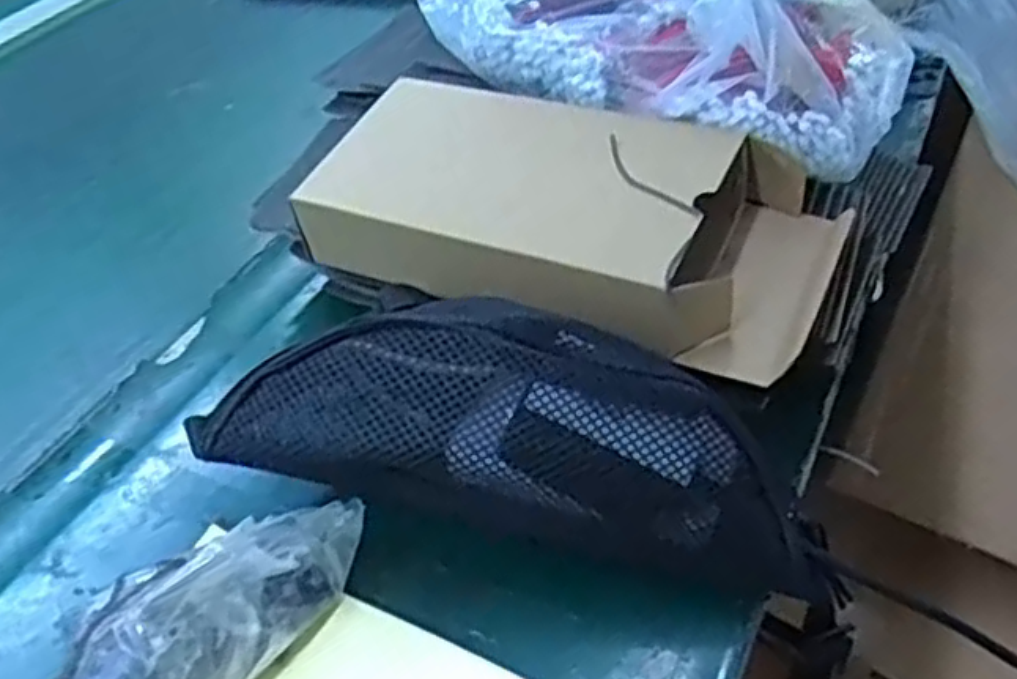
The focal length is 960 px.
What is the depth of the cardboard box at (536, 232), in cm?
55.2
